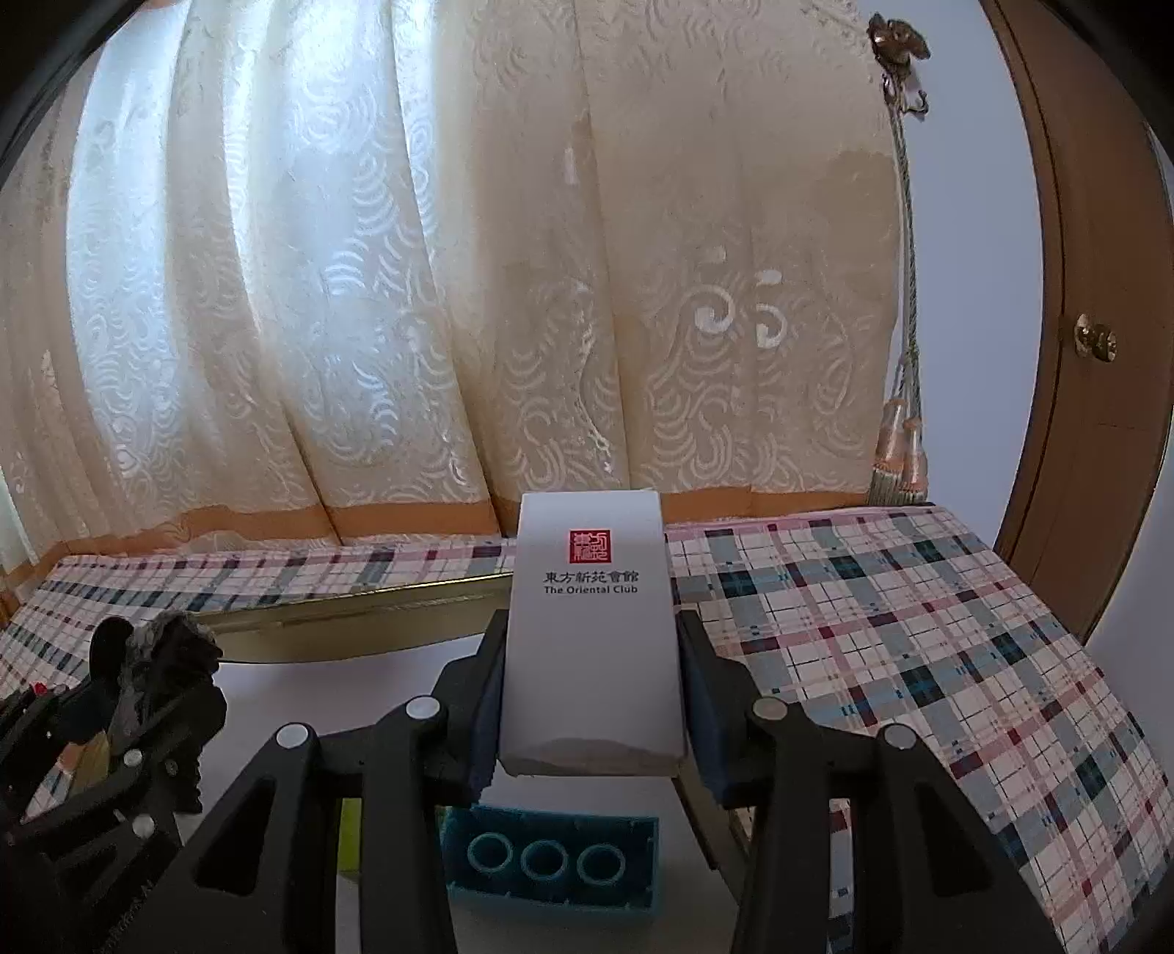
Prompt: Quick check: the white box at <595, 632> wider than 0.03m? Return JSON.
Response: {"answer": true}

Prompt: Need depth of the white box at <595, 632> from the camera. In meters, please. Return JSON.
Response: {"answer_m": 0.103}

